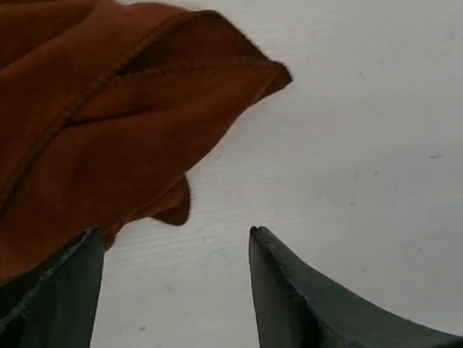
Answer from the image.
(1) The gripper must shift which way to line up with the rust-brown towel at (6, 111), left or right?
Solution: Looks like left.
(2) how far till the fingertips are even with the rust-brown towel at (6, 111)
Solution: 74 millimetres forward.
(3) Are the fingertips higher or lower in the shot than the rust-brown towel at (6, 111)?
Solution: The fingertips are lower in the shot.
